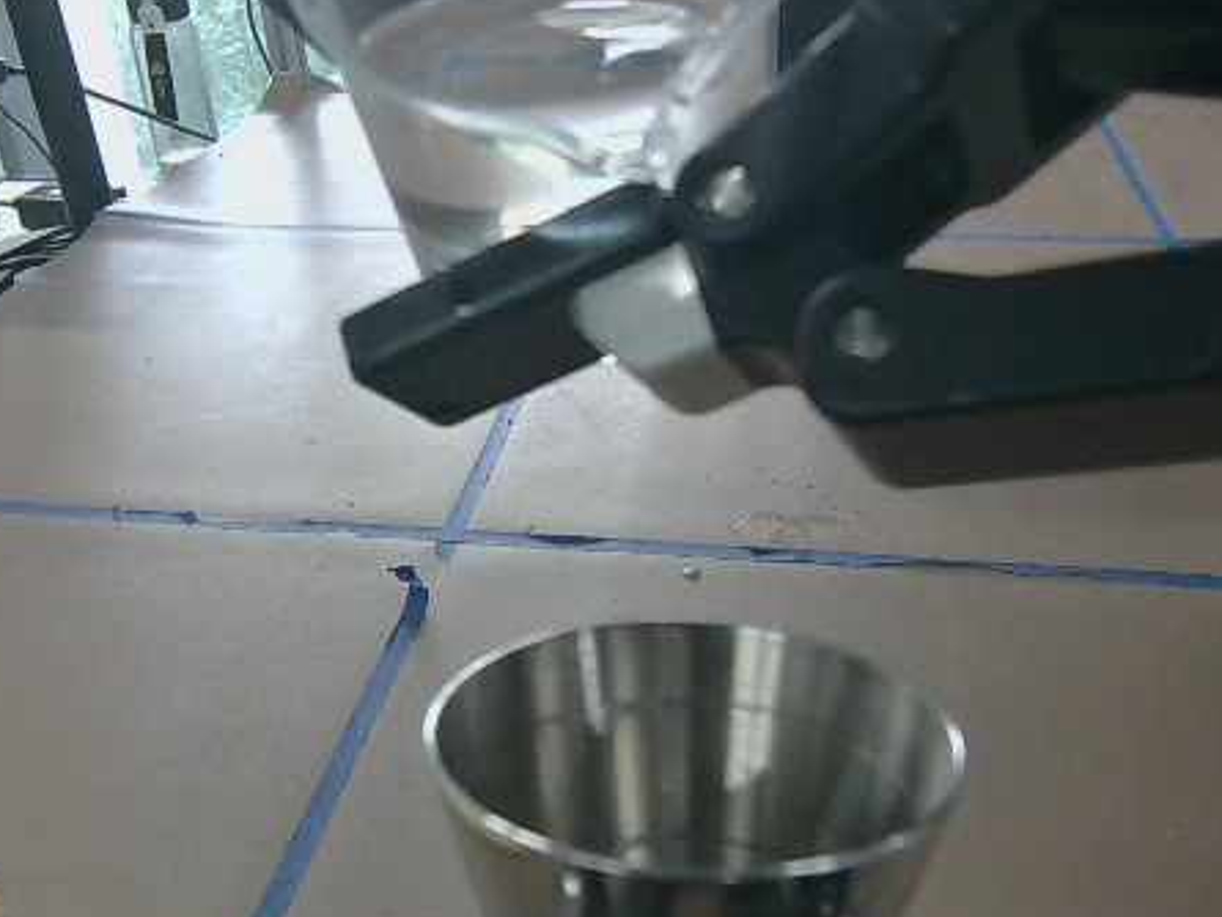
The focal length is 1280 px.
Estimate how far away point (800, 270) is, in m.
0.124
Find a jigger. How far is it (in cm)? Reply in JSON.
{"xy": [698, 811], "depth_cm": 19.3}
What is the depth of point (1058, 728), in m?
0.473
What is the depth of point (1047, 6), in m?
0.112
